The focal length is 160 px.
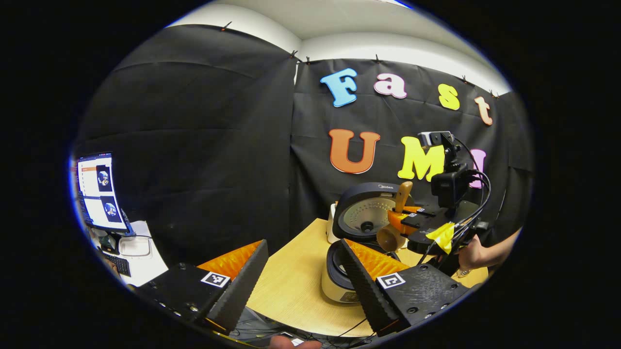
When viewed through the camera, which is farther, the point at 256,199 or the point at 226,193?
the point at 256,199

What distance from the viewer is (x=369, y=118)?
84.6cm

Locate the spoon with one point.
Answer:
(389, 240)

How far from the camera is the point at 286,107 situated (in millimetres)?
903

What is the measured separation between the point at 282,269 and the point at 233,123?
72.5cm

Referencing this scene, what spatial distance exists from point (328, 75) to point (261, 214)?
3.796 feet

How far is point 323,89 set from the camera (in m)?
0.926

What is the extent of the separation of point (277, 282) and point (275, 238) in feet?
2.186

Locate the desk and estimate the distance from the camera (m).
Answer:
(295,286), 0.340 m

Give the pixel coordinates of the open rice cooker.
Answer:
(346, 271)

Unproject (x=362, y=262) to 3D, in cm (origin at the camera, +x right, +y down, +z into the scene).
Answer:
(4.1, 7.5, 9.6)

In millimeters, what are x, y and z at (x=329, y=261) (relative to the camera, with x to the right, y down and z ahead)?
(52, 250, 339)

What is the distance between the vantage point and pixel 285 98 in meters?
0.879

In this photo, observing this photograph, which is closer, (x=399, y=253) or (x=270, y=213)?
(x=399, y=253)

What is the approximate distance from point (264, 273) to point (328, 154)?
31.53 inches

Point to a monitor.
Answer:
(99, 194)

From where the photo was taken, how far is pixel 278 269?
40.6cm

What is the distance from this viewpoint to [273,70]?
0.738 m

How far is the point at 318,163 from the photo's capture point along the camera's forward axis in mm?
965

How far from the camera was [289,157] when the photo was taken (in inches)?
40.02
